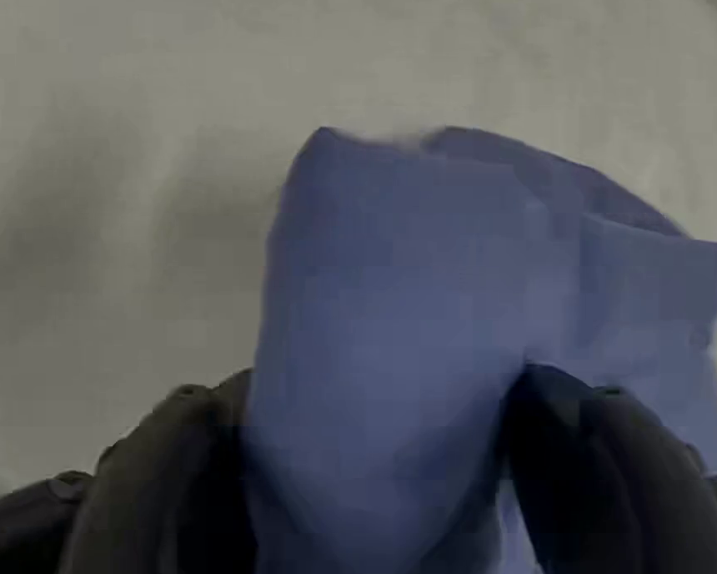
Depth comparison of point (616,452) and point (52,356): the farther is point (52,356).
Weighing point (605,116) against point (601,483) for camera distance, the nearer is point (601,483).
The camera sees point (296,43) at a depth of 18.6 cm.
Relative to the camera, point (283,151) sits at a depth of 18.5 cm.
